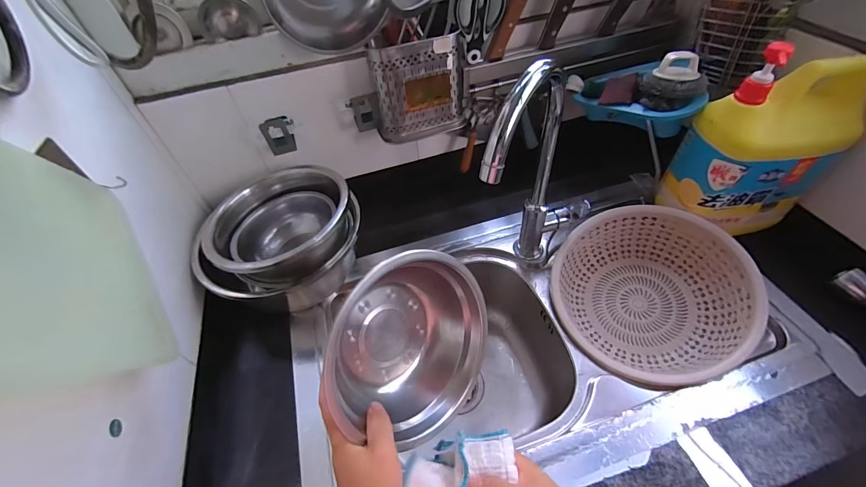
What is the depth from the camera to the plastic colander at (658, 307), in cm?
63.8
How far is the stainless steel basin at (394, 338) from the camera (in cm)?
39.1
